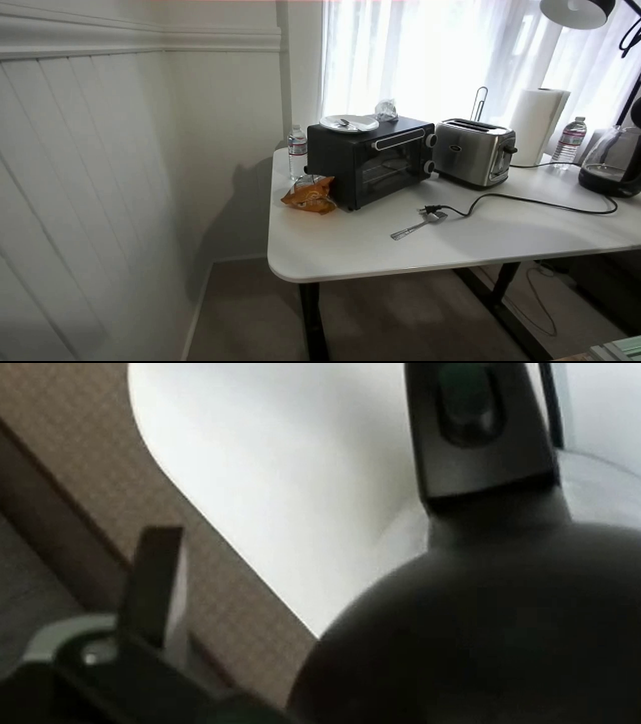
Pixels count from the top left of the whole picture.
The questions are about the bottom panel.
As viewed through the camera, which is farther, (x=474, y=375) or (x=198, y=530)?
(x=198, y=530)

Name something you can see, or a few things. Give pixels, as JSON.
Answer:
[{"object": "lid", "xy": [520, 620]}]

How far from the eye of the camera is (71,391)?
50.91 inches

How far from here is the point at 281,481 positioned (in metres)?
0.483

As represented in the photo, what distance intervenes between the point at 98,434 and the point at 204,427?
2.807ft

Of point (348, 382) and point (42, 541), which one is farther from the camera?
point (42, 541)

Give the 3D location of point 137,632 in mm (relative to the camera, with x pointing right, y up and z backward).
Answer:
(-25, -12, -126)

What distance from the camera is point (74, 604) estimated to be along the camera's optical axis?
1012 millimetres

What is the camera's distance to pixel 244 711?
9.8 cm

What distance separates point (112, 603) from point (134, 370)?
2.304 ft

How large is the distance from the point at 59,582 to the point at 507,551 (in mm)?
842

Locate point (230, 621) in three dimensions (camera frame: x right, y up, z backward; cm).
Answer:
(-12.6, -10.8, -128.6)

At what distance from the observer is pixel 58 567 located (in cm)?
111.1

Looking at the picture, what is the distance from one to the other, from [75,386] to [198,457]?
2.847 ft

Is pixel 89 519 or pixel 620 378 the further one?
pixel 89 519

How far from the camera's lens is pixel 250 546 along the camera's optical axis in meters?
0.490

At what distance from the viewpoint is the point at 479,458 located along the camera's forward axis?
263 millimetres

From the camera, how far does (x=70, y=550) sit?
3.826 ft
